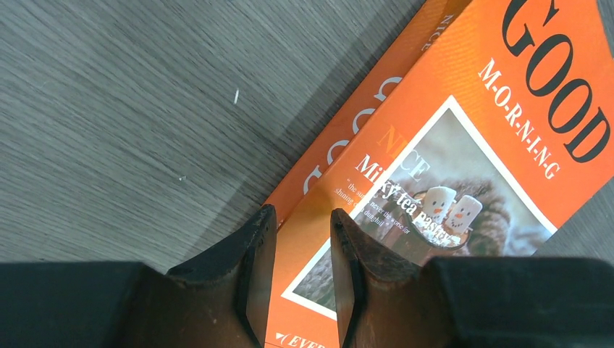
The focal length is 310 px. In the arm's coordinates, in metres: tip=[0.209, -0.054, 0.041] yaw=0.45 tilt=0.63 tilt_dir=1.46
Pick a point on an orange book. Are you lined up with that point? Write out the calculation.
Orange book: pixel (476, 159)
Where the gripper would land if lowered straight down: (300, 212)
Error right in the picture ≈ 0.104 m
Error up in the picture ≈ 0.016 m
Picture right, in the arm's axes = (cos(yaw), sin(yaw)) = (cos(0.45), sin(0.45)) = (0.900, 0.435)
Picture up, in the arm's axes = (-sin(yaw), cos(yaw)) = (-0.435, 0.900)
Move = error right × picture right + error up × picture up = 0.104 × (0.900, 0.435) + 0.016 × (-0.435, 0.900) = (0.087, 0.060) m
New position = tip + move = (0.209, -0.054) + (0.087, 0.060) = (0.296, 0.006) m
Length of the move = √(0.087² + 0.060²) = 0.106 m
Lined up (within 0.02 m)? 0.106 ≥ 0.02, so no
